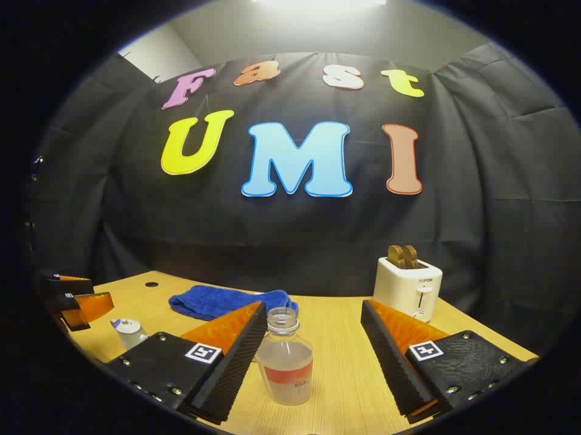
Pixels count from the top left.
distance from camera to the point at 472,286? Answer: ~445 mm
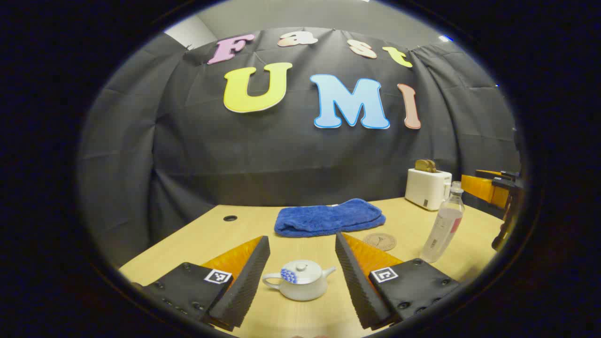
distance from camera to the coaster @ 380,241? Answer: ~324 mm
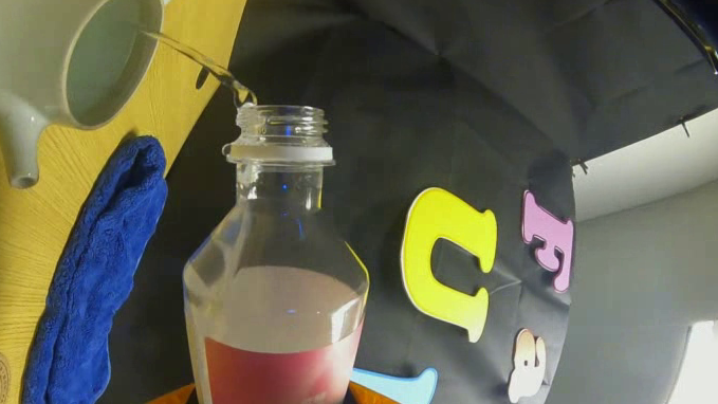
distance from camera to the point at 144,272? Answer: ~448 mm
